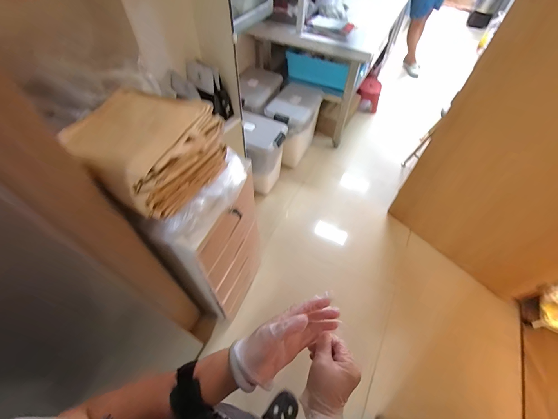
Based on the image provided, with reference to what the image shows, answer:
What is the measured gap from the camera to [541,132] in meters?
1.060

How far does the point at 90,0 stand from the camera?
71.0 cm

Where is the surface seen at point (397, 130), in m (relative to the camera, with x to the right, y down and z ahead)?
(1.151, -0.769, 2.556)

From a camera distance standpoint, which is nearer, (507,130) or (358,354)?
(507,130)

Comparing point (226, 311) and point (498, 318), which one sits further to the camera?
point (498, 318)

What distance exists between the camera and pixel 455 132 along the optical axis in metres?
1.262

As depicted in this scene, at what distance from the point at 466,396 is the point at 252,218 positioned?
137.8 cm

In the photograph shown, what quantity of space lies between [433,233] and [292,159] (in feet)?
3.677

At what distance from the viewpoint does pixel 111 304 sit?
0.890m

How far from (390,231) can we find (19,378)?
195.3cm

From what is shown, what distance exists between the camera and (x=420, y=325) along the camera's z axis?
4.839 feet

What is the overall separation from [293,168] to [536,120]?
142.7 cm

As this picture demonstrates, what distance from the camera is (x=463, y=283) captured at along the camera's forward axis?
1646mm

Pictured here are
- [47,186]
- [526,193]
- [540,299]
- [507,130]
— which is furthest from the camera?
[540,299]

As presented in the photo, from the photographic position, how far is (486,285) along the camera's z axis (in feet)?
5.440

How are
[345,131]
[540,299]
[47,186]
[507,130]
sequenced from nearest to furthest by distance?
[47,186], [507,130], [540,299], [345,131]

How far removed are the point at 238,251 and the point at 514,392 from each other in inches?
60.68

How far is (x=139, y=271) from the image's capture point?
91.1cm

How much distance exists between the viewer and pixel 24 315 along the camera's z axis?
69.3 cm

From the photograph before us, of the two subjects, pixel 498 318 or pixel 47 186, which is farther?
pixel 498 318

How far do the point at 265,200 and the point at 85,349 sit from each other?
1311 millimetres

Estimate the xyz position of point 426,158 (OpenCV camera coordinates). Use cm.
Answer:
(82.5, -28.6, 146.8)

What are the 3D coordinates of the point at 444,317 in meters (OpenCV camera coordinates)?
(0.943, 0.617, 1.494)
